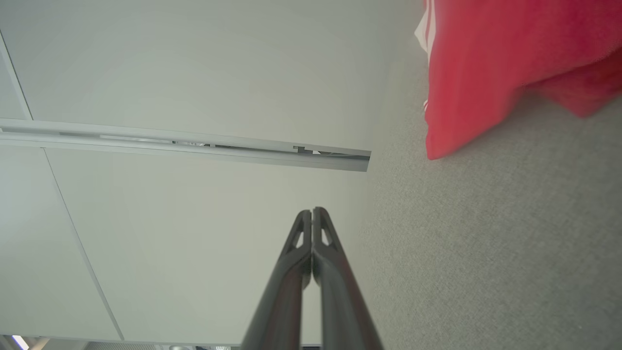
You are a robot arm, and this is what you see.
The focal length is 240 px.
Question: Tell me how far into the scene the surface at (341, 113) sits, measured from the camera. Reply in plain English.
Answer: Its depth is about 0.687 m.

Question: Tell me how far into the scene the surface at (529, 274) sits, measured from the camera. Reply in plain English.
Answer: Its depth is about 0.130 m.

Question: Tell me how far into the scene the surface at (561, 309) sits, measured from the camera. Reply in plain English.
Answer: Its depth is about 0.112 m.

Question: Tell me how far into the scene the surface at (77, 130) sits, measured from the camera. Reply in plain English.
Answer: Its depth is about 0.666 m.

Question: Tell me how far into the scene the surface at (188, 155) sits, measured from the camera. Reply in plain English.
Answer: Its depth is about 0.716 m.

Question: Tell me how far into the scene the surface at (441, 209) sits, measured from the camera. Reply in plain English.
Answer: Its depth is about 0.209 m.

